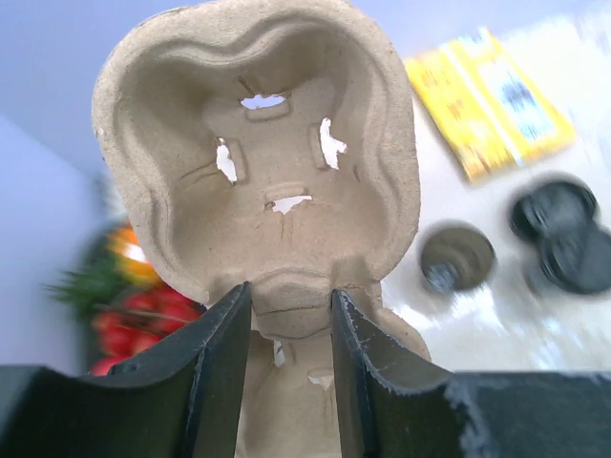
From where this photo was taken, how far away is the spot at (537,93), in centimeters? ~56.3 centimeters
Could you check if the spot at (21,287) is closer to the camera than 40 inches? yes
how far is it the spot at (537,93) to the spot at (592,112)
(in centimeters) ~9.6 centimeters
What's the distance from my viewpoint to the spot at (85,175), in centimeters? ~65.5 centimeters
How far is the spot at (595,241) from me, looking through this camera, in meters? ~0.413 meters
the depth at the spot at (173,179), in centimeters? ~13.9 centimeters
